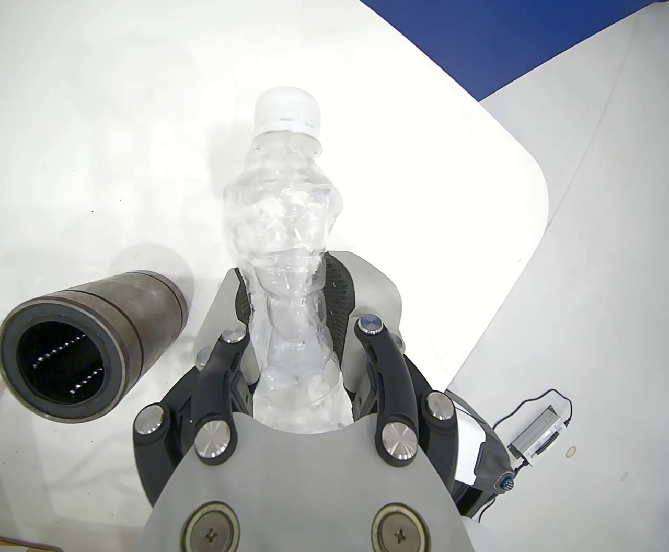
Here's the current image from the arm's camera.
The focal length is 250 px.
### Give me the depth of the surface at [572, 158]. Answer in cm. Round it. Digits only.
89

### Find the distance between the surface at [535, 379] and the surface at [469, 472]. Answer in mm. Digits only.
698

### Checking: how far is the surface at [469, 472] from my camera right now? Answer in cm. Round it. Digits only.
59

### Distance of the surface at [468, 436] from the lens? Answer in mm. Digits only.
592

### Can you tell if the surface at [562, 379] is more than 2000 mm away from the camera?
no

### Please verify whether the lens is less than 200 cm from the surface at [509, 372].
yes

